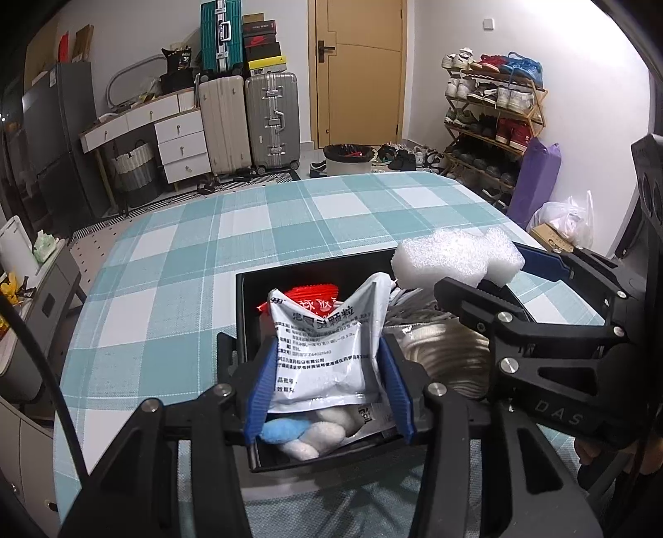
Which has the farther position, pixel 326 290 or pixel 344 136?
pixel 344 136

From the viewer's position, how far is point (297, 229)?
1.090 feet

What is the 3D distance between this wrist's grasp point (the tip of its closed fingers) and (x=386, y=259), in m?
0.078

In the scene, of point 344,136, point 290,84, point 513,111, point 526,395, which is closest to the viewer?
point 526,395

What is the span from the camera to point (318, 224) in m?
0.342

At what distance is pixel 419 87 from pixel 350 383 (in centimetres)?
263.1

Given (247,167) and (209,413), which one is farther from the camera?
(247,167)

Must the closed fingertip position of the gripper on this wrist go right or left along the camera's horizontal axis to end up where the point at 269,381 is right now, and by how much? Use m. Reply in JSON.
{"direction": "left", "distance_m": 0.024}

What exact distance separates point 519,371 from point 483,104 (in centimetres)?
162.7

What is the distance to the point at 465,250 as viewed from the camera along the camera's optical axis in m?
0.136

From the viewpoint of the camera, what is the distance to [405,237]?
0.322 metres

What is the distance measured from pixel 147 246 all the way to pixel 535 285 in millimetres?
552

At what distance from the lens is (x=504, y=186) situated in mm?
1160

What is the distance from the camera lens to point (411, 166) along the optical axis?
5.550 feet

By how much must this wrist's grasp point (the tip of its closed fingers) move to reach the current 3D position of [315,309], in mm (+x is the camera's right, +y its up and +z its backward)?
(-9, 15, -20)

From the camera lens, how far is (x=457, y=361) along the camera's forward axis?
122 mm

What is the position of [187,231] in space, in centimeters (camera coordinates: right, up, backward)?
(-21.7, 6.7, -33.9)

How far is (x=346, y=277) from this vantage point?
180 mm

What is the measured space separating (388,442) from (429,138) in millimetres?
2478

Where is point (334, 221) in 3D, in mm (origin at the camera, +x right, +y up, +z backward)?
(6, 75, -348)

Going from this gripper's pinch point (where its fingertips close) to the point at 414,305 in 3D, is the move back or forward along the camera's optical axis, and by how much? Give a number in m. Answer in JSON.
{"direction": "forward", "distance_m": 0.021}

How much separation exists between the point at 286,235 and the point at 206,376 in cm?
20.3

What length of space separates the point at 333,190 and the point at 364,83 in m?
2.154

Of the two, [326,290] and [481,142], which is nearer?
[326,290]

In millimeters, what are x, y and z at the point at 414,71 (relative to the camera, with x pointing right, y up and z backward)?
(815, 1970, -1770)

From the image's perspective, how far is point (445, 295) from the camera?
12.8cm

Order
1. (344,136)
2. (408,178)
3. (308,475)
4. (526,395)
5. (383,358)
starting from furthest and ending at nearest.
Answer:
(344,136)
(408,178)
(308,475)
(383,358)
(526,395)
